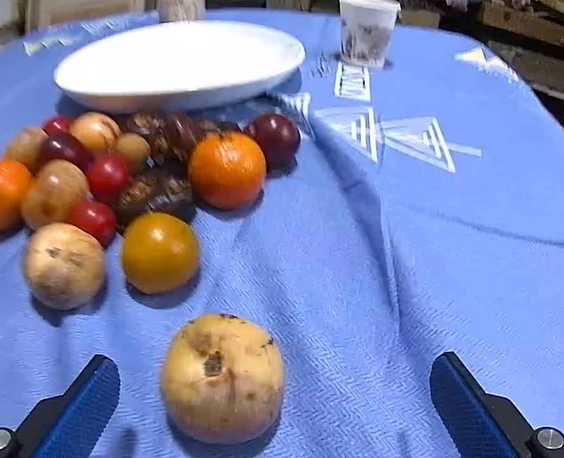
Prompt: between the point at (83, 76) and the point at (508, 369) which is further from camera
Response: point at (83, 76)

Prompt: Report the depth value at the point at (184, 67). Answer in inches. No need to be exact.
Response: 16

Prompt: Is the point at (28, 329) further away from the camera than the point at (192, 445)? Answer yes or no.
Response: Yes

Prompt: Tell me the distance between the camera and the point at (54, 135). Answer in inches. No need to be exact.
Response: 9

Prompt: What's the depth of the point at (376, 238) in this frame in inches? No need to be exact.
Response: 8

